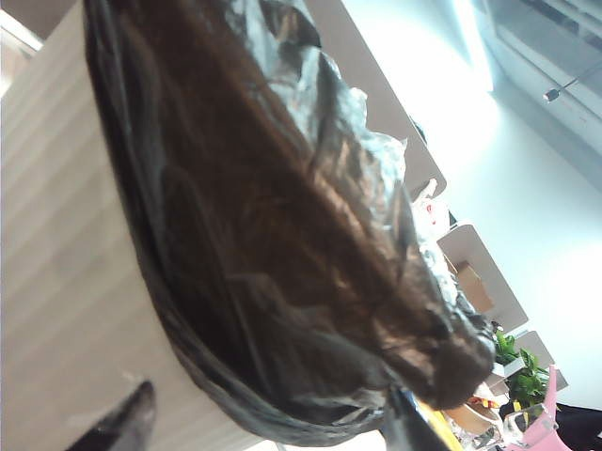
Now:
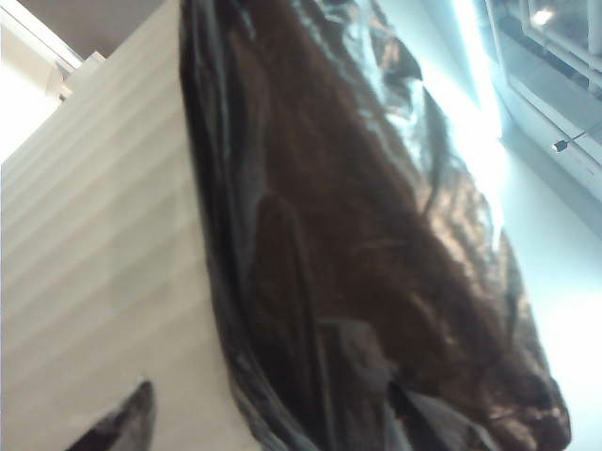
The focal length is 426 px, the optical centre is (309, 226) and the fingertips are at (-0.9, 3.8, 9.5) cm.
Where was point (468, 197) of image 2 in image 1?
[353, 155]
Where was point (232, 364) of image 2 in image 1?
[165, 323]
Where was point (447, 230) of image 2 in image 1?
[330, 186]
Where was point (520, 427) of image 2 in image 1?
[417, 355]
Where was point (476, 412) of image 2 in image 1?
[372, 345]
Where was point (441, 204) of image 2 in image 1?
[325, 163]
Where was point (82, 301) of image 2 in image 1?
[32, 278]
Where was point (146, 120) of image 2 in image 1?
[69, 105]
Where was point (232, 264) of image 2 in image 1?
[149, 233]
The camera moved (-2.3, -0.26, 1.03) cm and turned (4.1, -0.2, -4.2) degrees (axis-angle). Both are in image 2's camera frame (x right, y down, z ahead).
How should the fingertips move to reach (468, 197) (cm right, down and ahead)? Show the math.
In image 1: (353, 155)
Lens distortion: small
Without the rotation = (353, 155) rotated by (-4.1, 0.2, 4.2) degrees = (358, 189)
Shift in x = 358 - 468 = -110 px
Pixels from centre = 358 - 309 = 49 px
Depth = (focal length · move right - pixels from centre · move ahead) / shift = (426 · (-2.3) - 49 · 1.03) / (-110) = (-979.8 - 50.47) / (-110) = -1030.27 / (-110) = 9.4 cm
Right of the camera = (x - centre x) · depth / focal length = (468 - 309) · 9.4 / 426 = 3.5 cm
Down from the camera = (y - centre y) · depth / focal length = (197 - 226) · 9.4 / 426 = -0.6 cm
Offset = (right, down, depth) - fingertips = (3.5, -0.6, 9.4) - (-0.9, 3.8, 9.5) = (4.4, -4.4, -0.1) cm
Would the fingertips close on that exact spot? no
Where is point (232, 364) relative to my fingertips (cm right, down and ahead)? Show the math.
In image 1: (165, 323)
Lens distortion: small
Without the rotation = (165, 323) rotated by (-4.1, 0.2, 4.2) degrees = (156, 344)
Shift in x = 156 - 232 = -76 px
Pixels from centre = 156 - 309 = -153 px
Depth = (focal length · move right - pixels from centre · move ahead) / shift = (426 · (-2.3) - (-153) · 1.03) / (-76) = (-979.8 - (-157.59)) / (-76) = -822.21 / (-76) = 10.8 cm
Right of the camera = (x - centre x) · depth / focal length = (232 - 309) · 10.8 / 426 = -2.0 cm
Down from the camera = (y - centre y) · depth / focal length = (364 - 226) · 10.8 / 426 = 3.5 cm
Offset = (right, down, depth) - fingertips = (-2.0, 3.5, 10.8) - (-0.9, 3.8, 9.5) = (-1.1, -0.3, 1.3) cm
Would the fingertips close on that exact spot? maybe
